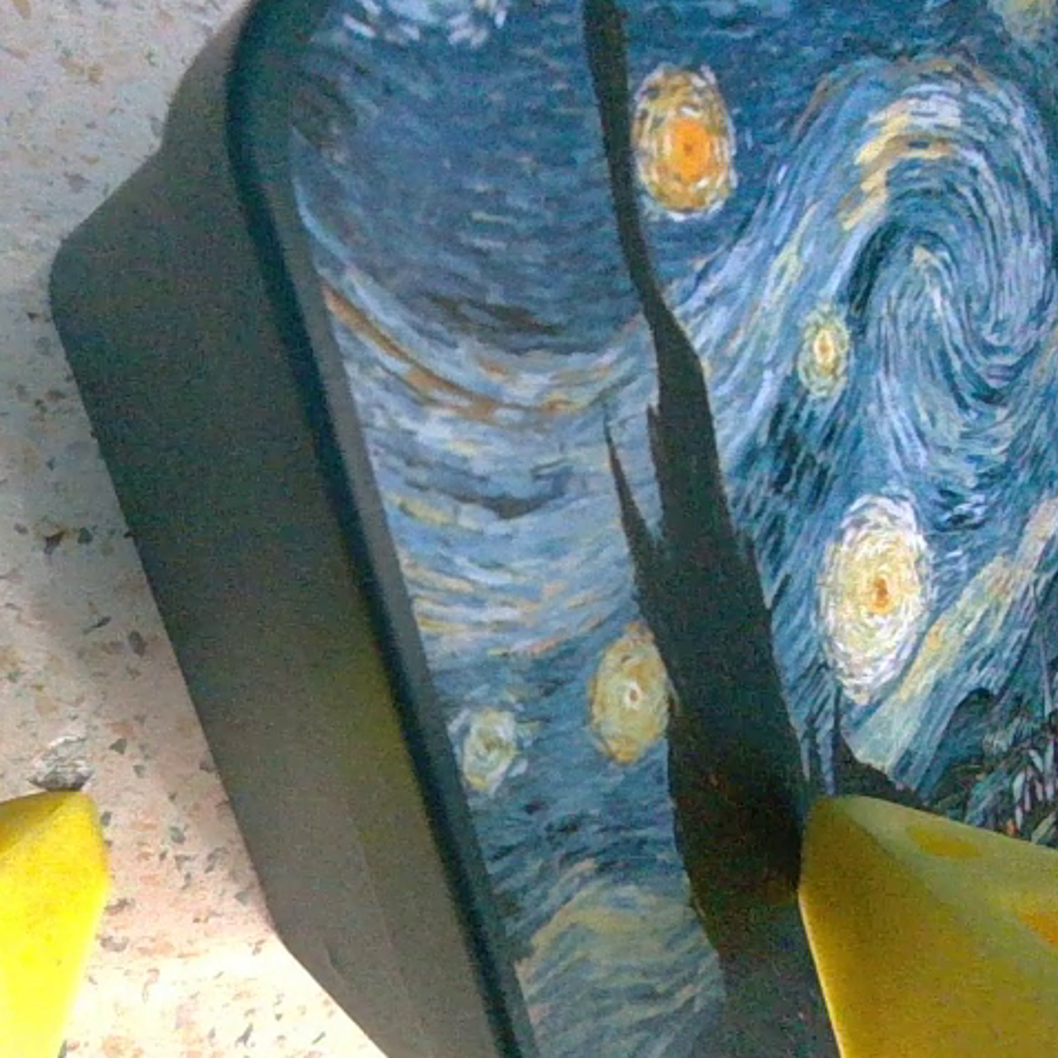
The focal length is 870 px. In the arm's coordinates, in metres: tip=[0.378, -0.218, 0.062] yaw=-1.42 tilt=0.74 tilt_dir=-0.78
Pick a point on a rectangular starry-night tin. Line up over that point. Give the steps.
Rectangular starry-night tin: pixel (615, 393)
Where the gripper would land: (446, 841)
Error right in the image: about -0.002 m
Error up in the image: about 0.046 m
Image right, in the arm's axes = (cos(yaw), sin(yaw)) = (cos(-1.42), sin(-1.42)) = (0.150, -0.989)
Image up, in the arm's axes = (-sin(yaw), cos(yaw)) = (0.989, 0.150)
Move = error right * image right + error up * image up = -0.002 * (0.150, -0.989) + 0.046 * (0.989, 0.150) = (0.045, 0.009) m
Target = tip + move = (0.378, -0.218) + (0.045, 0.009) = (0.423, -0.209) m
Length of the move = sqrt(0.045^2 + 0.009^2) = 0.046 m
Lined up to begin with (within 0.02 m)? 0.046 >= 0.02, so no
